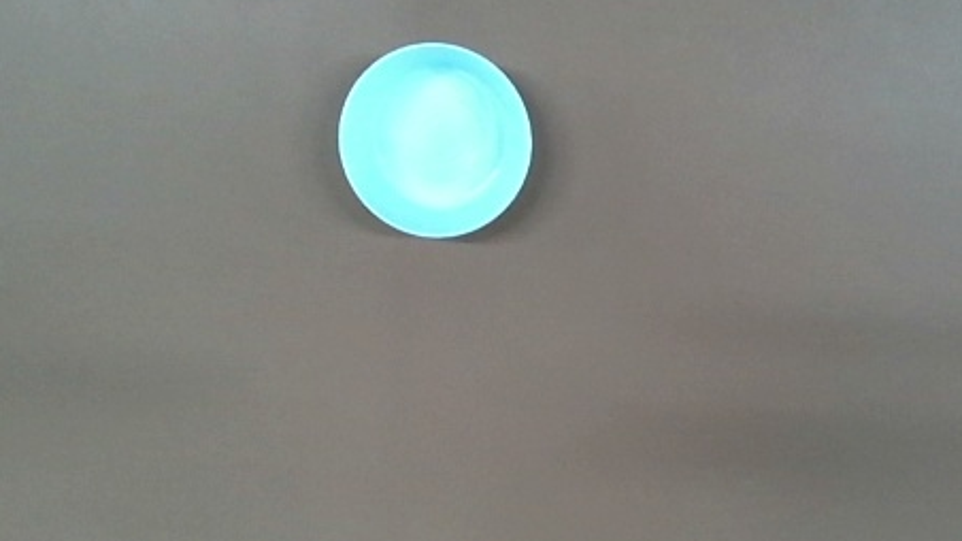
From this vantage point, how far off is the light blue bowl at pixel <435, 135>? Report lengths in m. Close to 0.551 m.
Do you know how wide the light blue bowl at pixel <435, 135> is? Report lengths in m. The light blue bowl at pixel <435, 135>: about 0.121 m.
